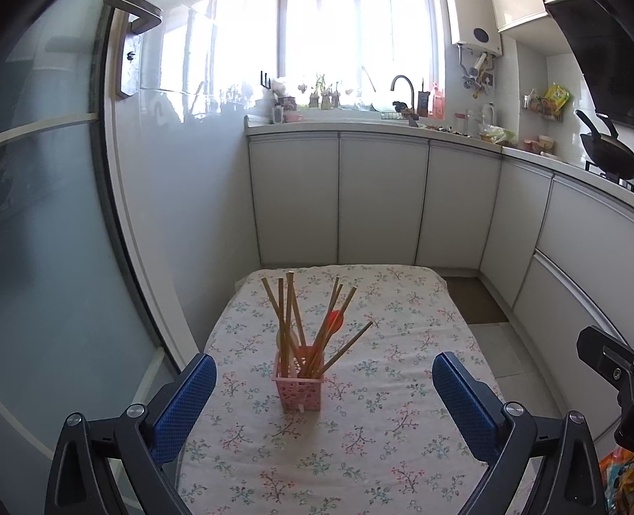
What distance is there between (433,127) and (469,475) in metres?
1.476

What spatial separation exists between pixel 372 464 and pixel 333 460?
0.063 metres

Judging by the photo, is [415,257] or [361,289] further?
[415,257]

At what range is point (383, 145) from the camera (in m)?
1.045

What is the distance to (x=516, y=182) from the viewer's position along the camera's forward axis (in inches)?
35.29

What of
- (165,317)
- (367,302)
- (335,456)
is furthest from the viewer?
(367,302)

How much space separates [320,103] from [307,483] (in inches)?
70.81

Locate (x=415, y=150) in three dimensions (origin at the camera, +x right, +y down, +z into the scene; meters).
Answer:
(0.434, -0.488, 1.040)

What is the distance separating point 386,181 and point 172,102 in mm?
920

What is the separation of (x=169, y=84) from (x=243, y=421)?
2.500 ft

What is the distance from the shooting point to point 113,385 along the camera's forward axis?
0.236m

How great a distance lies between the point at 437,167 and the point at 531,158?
1.479ft

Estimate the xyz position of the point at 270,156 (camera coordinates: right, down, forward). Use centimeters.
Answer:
(-21.0, -45.8, 110.8)

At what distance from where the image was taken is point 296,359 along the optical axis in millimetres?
398

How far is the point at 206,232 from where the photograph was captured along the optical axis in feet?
2.511

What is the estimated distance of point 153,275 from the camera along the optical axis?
0.343 meters

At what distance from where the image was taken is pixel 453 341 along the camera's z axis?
1.729ft

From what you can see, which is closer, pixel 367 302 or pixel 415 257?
pixel 367 302

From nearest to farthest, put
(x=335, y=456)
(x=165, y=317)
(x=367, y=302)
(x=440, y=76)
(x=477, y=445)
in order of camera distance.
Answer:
(x=477, y=445)
(x=335, y=456)
(x=165, y=317)
(x=367, y=302)
(x=440, y=76)

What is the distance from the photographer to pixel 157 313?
34.7 cm

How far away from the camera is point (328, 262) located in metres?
1.329

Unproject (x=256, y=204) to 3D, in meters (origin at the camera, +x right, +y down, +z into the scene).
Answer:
(-0.294, -0.260, 1.218)

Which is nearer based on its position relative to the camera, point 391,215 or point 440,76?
point 391,215
